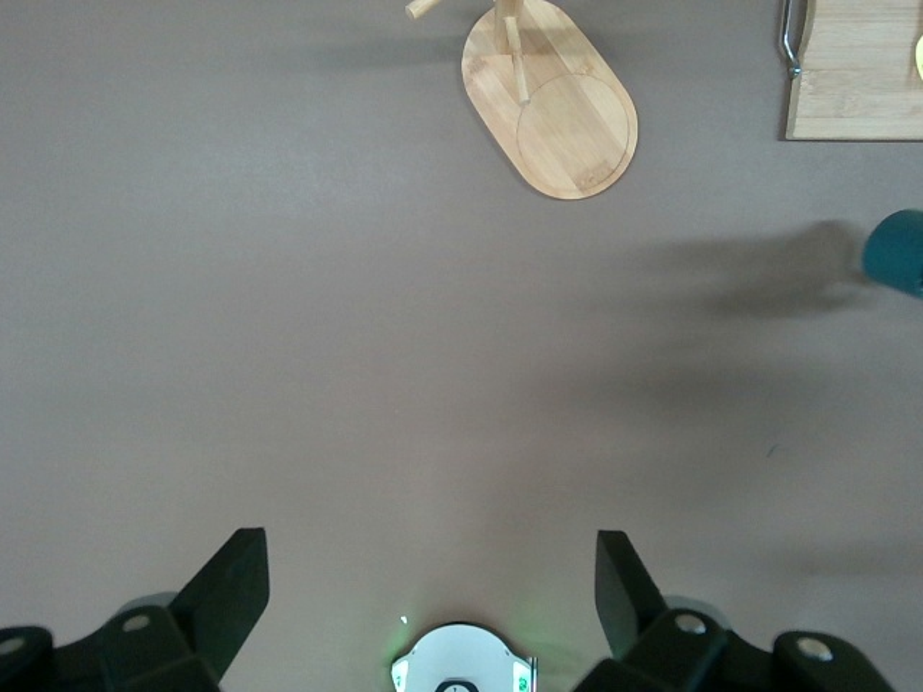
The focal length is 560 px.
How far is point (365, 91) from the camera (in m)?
0.603
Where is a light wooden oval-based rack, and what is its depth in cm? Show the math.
Location: (555, 123)
Edges: (493, 137), (601, 57)
Apparent size = sqrt((601 - 493)^2 + (137 - 57)^2) = 134 px
Real size ≈ 13.7 cm
Depth = focal length * real size / apparent size = 560 * 13.7 / 134 = 57.3 cm
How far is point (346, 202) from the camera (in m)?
0.630
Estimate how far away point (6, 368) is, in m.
0.684
